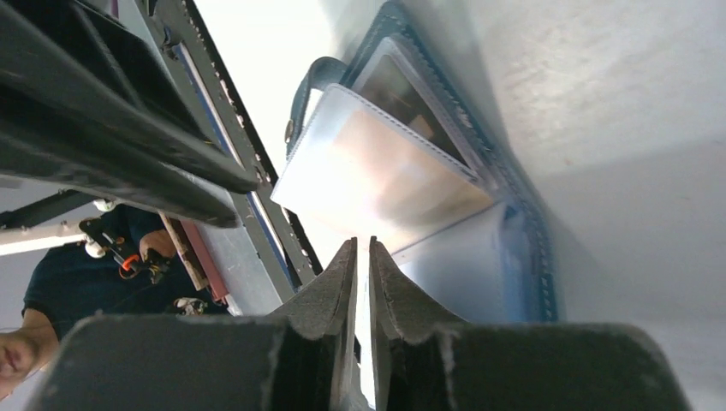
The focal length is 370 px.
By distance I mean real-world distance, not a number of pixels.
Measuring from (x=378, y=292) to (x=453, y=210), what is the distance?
0.049m

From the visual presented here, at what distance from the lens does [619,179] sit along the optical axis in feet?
0.298

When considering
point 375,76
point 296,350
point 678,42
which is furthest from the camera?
point 375,76

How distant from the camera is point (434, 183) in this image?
123 millimetres

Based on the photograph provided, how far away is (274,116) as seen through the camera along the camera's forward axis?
232 mm

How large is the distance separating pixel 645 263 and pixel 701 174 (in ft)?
0.089

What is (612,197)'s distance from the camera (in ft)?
0.308

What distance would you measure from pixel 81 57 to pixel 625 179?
156 mm

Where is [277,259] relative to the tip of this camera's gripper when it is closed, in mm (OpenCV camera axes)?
(-79, 33, 188)

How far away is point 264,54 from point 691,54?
192mm

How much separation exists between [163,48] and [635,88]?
1.275 feet

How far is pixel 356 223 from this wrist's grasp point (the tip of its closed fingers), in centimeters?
1.3

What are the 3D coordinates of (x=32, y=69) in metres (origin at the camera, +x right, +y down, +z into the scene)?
(-0.077, -0.031, 0.084)

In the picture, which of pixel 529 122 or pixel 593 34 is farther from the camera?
pixel 529 122

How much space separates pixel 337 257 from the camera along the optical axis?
0.392 feet

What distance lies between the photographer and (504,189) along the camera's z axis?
0.115m

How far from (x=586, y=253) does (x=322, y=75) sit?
0.380 feet

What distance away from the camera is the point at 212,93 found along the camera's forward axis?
30.2cm

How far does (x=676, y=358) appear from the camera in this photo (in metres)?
0.097

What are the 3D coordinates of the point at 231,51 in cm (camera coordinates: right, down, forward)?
(-8.9, -10.2, 24.3)

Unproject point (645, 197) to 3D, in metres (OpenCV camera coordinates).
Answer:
(0.067, -0.002, 0.088)

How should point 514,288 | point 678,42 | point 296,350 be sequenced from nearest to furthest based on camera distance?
point 296,350 → point 678,42 → point 514,288

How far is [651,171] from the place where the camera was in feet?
0.278

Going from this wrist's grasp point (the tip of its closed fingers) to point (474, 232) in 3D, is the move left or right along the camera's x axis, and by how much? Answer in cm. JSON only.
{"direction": "right", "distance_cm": 3.7}

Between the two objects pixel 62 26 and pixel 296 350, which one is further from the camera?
pixel 62 26

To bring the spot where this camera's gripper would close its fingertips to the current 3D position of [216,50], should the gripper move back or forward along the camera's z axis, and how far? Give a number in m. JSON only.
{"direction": "forward", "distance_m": 0.117}

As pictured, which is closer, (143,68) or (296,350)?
(296,350)
